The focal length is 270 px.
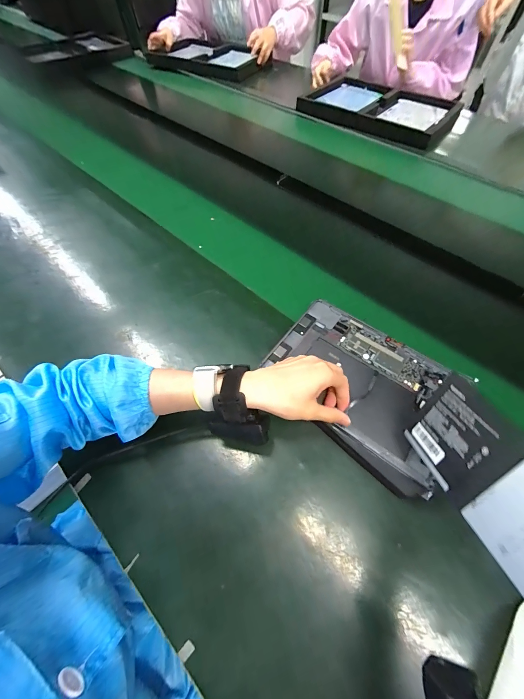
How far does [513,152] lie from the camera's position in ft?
3.02

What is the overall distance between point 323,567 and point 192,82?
5.419ft

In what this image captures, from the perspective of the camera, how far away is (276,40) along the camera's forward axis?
1168 millimetres

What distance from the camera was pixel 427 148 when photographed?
792 millimetres

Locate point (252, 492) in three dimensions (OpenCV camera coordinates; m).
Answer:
(-0.013, 0.187, 0.358)

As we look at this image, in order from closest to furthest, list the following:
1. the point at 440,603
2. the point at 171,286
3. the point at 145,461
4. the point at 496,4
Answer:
1. the point at 440,603
2. the point at 145,461
3. the point at 171,286
4. the point at 496,4

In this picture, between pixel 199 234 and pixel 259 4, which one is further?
pixel 259 4

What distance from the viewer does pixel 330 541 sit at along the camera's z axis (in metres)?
0.32

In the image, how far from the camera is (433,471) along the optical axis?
278 mm

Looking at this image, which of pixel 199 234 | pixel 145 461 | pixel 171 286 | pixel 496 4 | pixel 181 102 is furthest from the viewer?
pixel 181 102

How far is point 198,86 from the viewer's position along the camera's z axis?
1.15 metres

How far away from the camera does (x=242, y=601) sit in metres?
0.30

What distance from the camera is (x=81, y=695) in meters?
0.19

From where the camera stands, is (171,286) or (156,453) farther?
(171,286)

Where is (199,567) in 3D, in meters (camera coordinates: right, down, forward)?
(-0.072, 0.251, 0.316)

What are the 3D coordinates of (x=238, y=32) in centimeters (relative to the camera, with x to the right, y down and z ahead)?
(-11.6, -153.7, 132.7)

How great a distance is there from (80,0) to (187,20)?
655 mm

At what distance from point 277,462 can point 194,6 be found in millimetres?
2105

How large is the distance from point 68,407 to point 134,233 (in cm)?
46.0

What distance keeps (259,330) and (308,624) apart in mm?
382

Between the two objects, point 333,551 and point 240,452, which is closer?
point 333,551

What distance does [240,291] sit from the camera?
50.5 cm

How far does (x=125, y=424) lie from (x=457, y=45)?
1554mm
